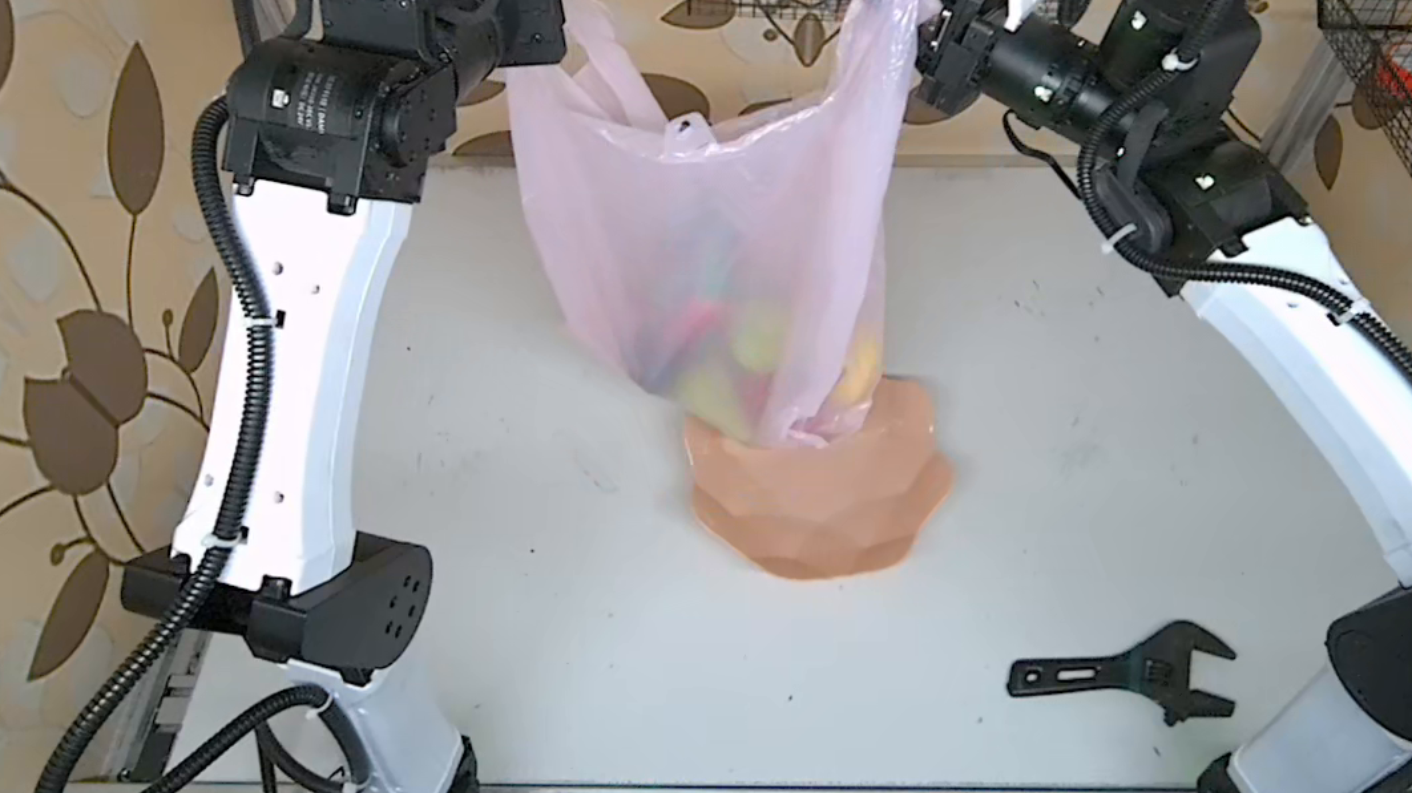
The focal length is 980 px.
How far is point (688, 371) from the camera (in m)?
0.841
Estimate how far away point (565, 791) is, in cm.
79.3
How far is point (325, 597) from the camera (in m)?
0.443
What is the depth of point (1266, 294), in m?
0.492
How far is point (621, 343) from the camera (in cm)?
84.6
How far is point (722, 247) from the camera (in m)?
0.766
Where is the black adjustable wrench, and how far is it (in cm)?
(1161, 662), 83.4 cm
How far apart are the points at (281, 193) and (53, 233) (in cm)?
49.5
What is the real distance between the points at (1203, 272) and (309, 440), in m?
0.447
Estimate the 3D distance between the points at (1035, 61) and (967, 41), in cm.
4.5
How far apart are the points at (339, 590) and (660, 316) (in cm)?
40.6
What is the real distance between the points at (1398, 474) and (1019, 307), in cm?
63.7
